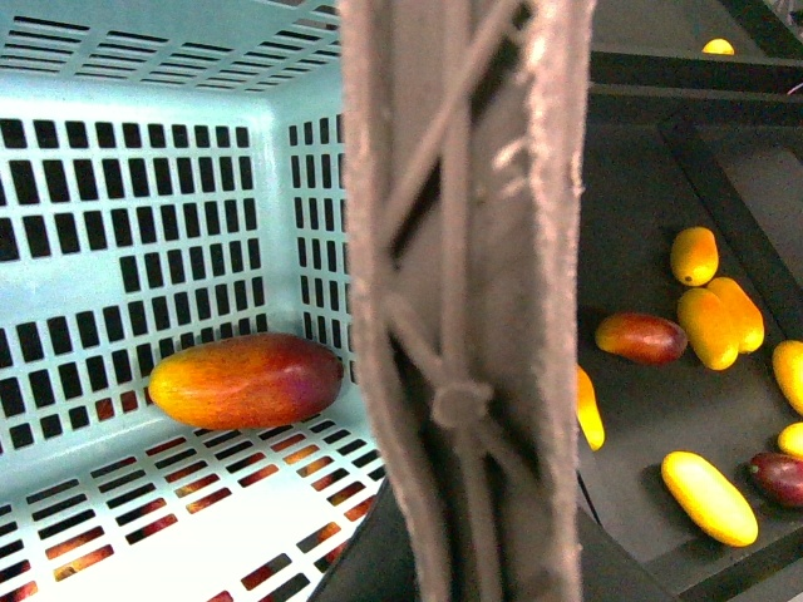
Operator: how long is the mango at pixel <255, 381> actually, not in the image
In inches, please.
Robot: 4.5 in.
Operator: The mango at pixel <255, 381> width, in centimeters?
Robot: 5.4 cm.
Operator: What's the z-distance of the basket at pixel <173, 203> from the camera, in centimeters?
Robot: 28.9 cm.
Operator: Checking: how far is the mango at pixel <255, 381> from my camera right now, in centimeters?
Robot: 29.5 cm.
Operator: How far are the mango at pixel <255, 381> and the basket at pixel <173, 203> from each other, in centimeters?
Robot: 11.4 cm.
